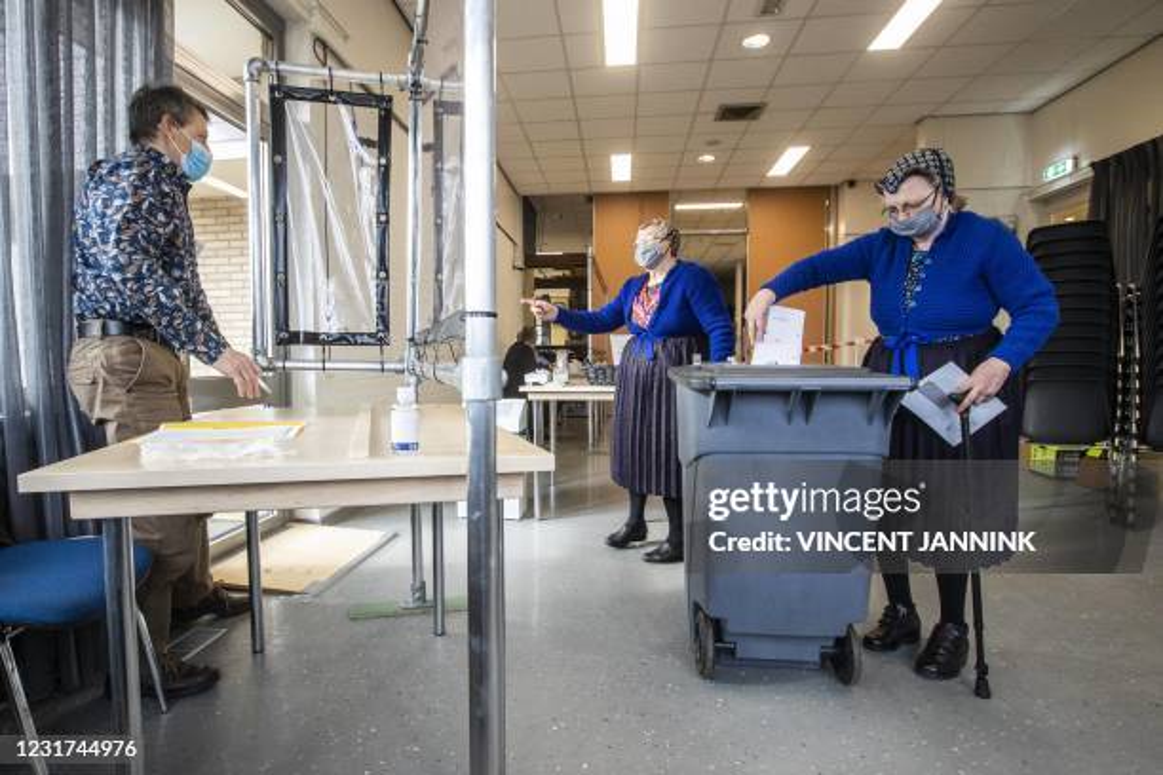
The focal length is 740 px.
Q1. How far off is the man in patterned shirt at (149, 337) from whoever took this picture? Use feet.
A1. 7.8 feet.

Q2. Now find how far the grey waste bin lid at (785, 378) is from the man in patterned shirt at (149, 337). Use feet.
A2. 6.6 feet.

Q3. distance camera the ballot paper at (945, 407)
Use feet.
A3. 7.7 feet.

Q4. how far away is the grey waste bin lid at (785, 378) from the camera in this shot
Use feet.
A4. 7.2 feet.

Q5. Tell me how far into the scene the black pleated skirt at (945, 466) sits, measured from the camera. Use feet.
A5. 8.1 feet.

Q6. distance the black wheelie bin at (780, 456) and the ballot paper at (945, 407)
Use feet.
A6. 1.9 feet.

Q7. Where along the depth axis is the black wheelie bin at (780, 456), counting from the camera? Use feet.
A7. 7.5 feet.

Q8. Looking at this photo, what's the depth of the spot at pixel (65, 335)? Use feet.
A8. 7.8 feet.

